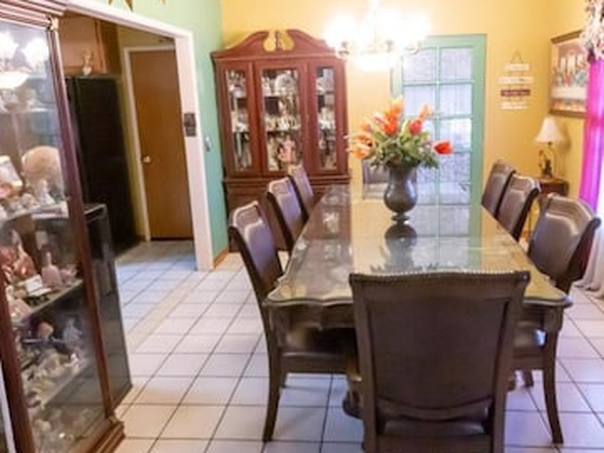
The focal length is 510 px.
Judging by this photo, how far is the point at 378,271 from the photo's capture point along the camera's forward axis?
1948 millimetres

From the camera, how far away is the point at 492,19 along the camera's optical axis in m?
4.32

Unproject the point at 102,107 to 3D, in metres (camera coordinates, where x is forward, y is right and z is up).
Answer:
(4.84, -1.84, 1.11)

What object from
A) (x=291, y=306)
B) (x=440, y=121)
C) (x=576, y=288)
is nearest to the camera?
(x=291, y=306)

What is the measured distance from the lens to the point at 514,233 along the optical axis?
8.66ft

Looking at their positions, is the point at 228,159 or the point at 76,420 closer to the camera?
the point at 76,420

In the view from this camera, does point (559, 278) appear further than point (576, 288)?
No

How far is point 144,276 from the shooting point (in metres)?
4.43

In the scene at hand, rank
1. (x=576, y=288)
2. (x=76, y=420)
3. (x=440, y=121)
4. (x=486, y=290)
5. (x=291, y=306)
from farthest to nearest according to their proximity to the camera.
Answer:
1. (x=440, y=121)
2. (x=576, y=288)
3. (x=76, y=420)
4. (x=291, y=306)
5. (x=486, y=290)

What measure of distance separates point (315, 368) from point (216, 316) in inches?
62.4

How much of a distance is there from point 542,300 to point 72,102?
163 inches

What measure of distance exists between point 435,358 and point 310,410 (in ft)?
3.80

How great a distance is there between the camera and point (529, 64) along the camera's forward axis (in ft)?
14.3

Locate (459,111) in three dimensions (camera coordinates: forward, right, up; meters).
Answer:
(4.55, 1.45, 1.06)

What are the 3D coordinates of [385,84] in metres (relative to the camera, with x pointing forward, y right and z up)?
(4.52, 0.77, 1.29)

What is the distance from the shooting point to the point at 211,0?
14.6 ft

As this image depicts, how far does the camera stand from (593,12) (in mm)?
3213

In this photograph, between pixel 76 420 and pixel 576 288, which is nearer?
pixel 76 420

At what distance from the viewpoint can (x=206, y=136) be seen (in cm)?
437

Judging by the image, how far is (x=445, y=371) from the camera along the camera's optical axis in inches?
57.0

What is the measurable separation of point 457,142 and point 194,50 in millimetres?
2452

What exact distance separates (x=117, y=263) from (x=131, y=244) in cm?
52

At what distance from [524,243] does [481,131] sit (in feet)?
3.55
